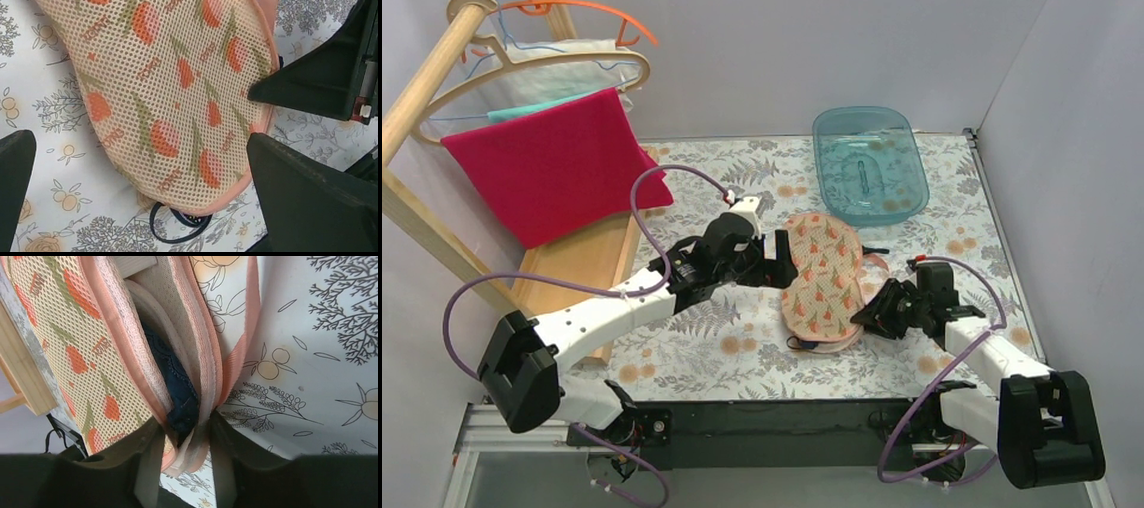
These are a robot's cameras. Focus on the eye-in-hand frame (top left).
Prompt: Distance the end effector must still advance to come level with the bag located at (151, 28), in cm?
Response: 12.1 centimeters

